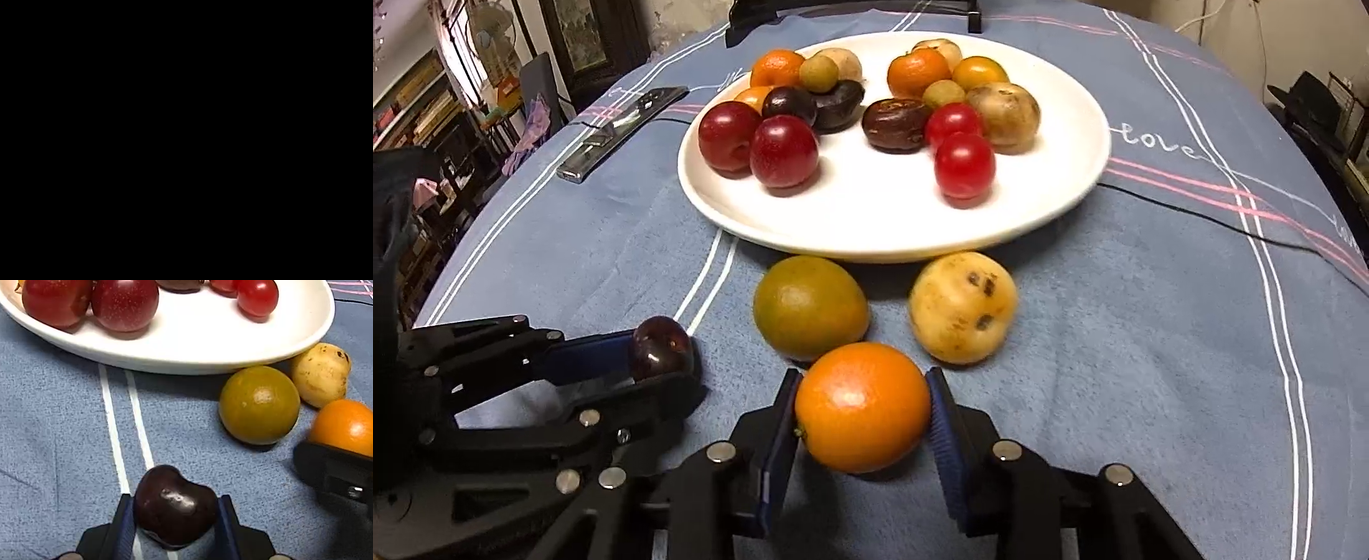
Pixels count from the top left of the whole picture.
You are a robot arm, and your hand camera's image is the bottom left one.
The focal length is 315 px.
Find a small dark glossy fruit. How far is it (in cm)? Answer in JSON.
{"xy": [175, 514], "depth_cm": 10.7}
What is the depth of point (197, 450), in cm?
14.7
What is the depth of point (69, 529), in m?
0.117
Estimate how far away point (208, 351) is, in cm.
18.4
